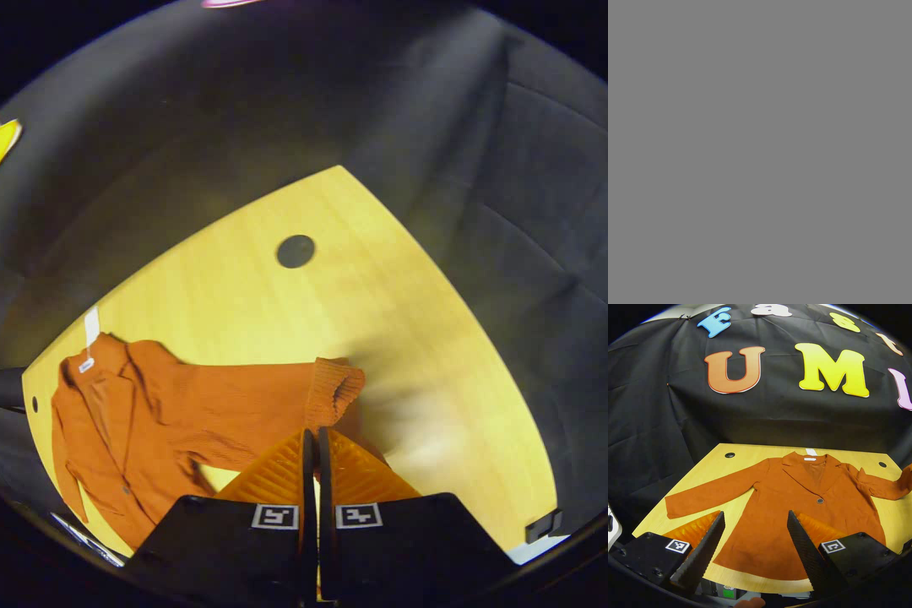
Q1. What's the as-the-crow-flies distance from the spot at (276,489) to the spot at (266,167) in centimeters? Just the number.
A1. 42

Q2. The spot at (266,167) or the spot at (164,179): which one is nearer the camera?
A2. spot at (164,179)

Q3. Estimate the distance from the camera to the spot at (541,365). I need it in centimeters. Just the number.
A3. 51

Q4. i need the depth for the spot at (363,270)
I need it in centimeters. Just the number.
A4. 32

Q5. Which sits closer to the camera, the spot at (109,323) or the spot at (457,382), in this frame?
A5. spot at (457,382)

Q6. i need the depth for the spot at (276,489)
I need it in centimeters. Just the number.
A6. 8

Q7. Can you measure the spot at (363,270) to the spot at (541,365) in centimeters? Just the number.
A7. 65

